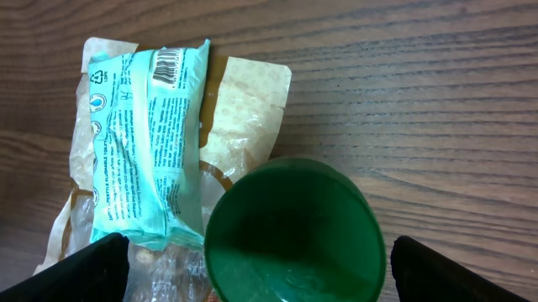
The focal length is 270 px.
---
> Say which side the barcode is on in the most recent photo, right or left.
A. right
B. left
B. left
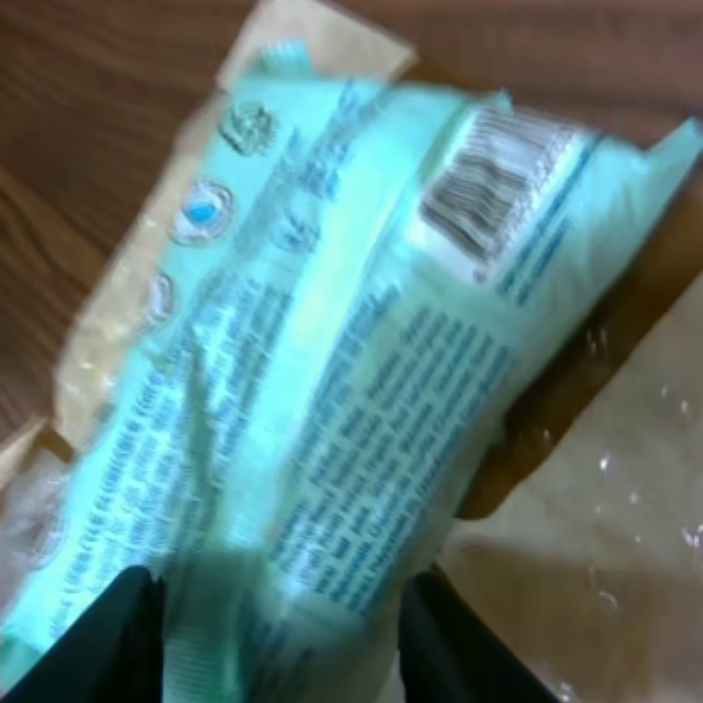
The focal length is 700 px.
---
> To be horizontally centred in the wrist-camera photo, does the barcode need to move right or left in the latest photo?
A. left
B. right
A. left
